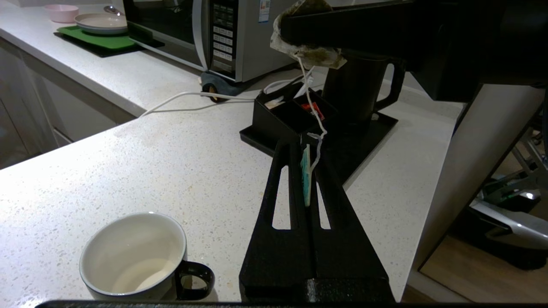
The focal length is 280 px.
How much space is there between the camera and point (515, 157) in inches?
55.16

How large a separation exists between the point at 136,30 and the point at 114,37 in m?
0.156

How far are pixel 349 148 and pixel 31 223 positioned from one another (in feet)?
1.777

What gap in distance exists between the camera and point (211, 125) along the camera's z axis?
631 millimetres

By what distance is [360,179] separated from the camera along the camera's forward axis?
52.7cm

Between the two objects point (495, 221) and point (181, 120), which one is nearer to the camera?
point (181, 120)

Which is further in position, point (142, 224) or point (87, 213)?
point (87, 213)

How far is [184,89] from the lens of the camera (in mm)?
762

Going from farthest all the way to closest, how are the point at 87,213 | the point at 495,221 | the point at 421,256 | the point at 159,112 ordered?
1. the point at 495,221
2. the point at 421,256
3. the point at 159,112
4. the point at 87,213

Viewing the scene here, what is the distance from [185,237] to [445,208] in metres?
0.945

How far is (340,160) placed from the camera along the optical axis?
21.50 inches

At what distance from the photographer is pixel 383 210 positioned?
1.535ft

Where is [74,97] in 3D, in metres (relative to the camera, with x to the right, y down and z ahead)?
(-0.686, -0.192, 0.925)

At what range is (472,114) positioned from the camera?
2.531 feet

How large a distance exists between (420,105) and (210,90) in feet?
1.986

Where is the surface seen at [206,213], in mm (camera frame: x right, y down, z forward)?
(-109, 91, 426)

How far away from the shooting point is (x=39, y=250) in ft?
1.133

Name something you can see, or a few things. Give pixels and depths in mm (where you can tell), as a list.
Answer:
- kettle (359, 90): 585 mm
- microwave (222, 38): 691 mm
- black tray (368, 132): 641 mm
- compartment box (283, 111): 557 mm
- pale paper tag (305, 176)
